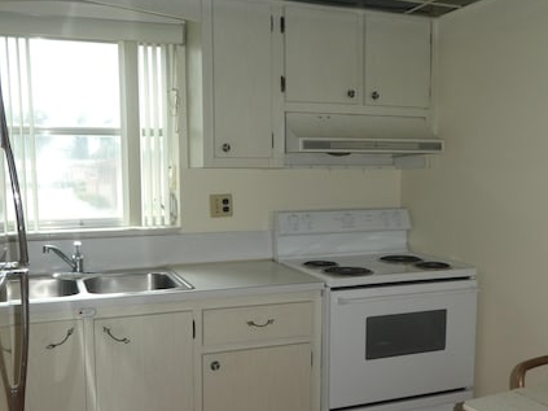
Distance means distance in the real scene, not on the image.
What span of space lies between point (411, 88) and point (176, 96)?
118 centimetres

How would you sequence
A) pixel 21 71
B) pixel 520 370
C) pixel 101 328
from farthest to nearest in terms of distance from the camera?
pixel 21 71
pixel 101 328
pixel 520 370

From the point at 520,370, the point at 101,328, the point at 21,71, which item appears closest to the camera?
the point at 520,370

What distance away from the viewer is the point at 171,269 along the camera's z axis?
9.28 ft

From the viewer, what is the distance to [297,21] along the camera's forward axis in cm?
281

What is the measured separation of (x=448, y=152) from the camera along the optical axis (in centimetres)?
300

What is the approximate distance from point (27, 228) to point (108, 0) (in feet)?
3.49

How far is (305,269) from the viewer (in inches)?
110

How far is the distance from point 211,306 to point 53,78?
4.28ft

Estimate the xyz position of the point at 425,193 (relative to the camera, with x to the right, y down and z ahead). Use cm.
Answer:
(82, -6, 319)

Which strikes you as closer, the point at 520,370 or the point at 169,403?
the point at 520,370

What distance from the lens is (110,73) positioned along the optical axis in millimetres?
2845

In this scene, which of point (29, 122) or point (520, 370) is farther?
point (29, 122)

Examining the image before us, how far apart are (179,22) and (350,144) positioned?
998 millimetres

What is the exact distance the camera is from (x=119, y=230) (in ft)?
9.19

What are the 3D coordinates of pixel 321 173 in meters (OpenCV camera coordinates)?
(0.26, -0.17, 3.23)

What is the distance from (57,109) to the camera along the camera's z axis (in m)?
2.75

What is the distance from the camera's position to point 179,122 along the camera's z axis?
291 centimetres

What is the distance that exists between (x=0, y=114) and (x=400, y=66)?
6.78ft

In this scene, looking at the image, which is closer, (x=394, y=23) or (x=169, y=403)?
(x=169, y=403)

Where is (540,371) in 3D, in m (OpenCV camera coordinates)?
(1.11, 0.69, 2.41)

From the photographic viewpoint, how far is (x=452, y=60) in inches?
117

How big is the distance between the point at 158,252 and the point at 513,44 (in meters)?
1.87
